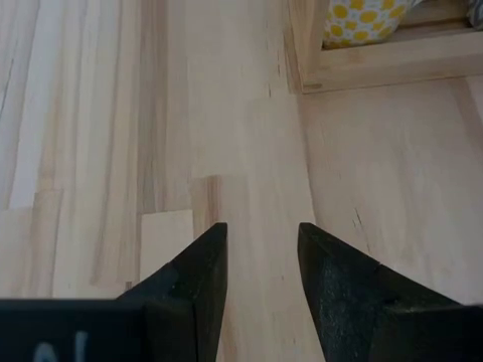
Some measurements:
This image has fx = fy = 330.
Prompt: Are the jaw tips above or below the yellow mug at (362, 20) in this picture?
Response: below

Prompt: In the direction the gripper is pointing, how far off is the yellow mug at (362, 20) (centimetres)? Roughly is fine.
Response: 16 cm

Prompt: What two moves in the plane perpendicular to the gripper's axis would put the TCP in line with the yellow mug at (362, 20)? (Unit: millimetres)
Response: right 77 mm, up 86 mm

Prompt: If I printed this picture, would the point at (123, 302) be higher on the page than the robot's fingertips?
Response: no

